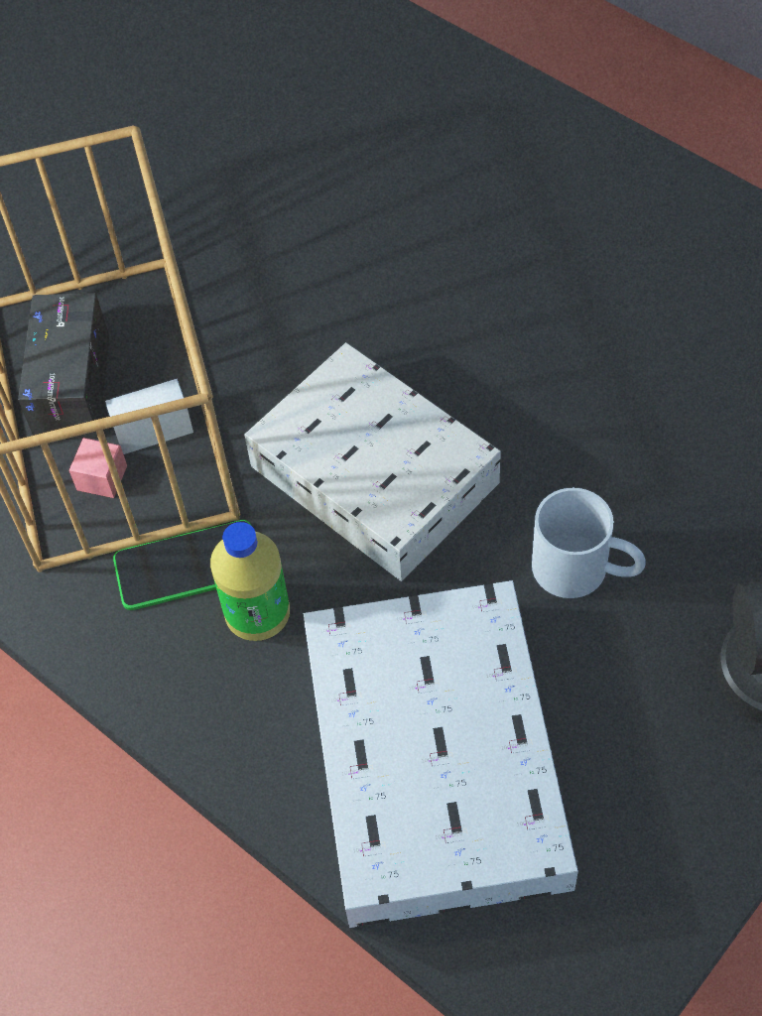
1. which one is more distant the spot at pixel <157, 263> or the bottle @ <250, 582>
spot at pixel <157, 263>
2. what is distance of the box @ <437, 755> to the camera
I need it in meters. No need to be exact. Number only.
1.4
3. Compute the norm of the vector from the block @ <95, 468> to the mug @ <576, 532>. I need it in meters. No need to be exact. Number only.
0.5
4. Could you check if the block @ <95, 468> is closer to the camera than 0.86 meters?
no
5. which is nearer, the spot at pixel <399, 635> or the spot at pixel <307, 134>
spot at pixel <399, 635>
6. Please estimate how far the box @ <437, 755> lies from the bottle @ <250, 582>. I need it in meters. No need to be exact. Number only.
0.2
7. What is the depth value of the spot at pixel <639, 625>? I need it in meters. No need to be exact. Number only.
1.5
